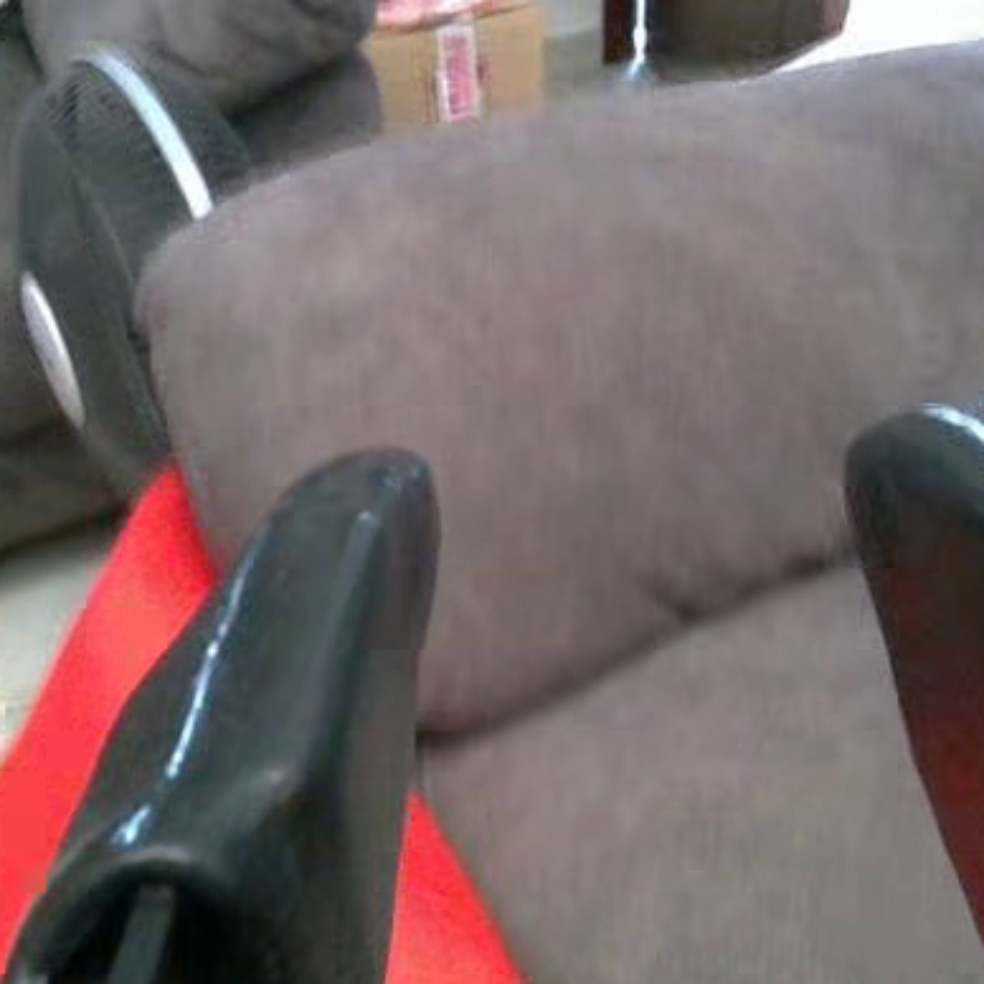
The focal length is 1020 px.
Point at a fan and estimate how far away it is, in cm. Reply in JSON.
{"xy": [128, 158], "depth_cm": 58.0}
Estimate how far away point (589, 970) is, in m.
0.311
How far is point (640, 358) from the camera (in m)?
0.387
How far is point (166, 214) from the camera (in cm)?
57.4
